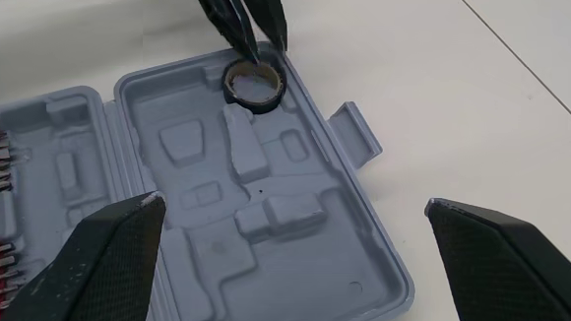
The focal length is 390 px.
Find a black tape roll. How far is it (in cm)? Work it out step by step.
Location: (270, 71)
Endpoints: (222, 89), (286, 83)
Apparent size = sqrt((286 - 222)^2 + (89 - 83)^2) = 64 px
Real size ≈ 4.3 cm
Distance = focal length * real size / apparent size = 390 * 4.3 / 64 = 26.2 cm
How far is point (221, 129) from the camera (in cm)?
25.1
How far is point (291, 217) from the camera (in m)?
0.210
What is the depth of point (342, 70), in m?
0.290
